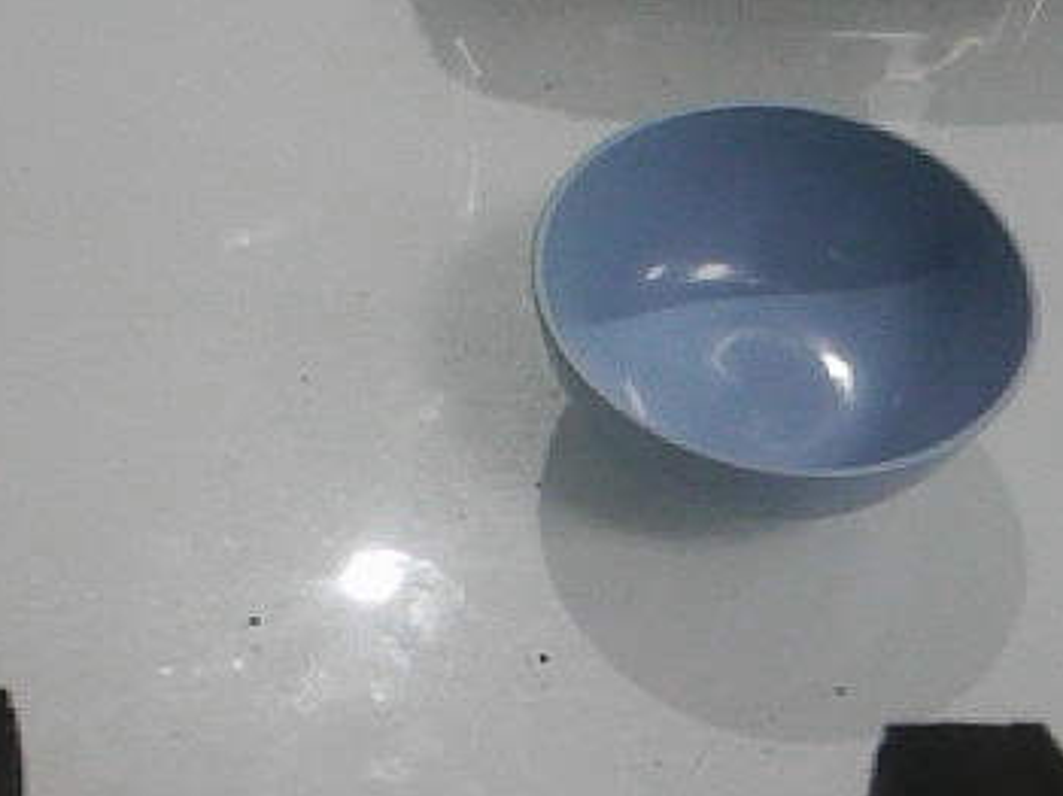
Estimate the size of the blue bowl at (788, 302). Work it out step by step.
Physical size ≈ 13.3 cm
Edges: (545, 209), (1013, 390)
Size in pixels = √((1013 - 545)² + (390 - 209)²) = 502 px
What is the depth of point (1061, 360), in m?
0.461
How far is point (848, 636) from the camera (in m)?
0.402
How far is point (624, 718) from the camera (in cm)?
38.6
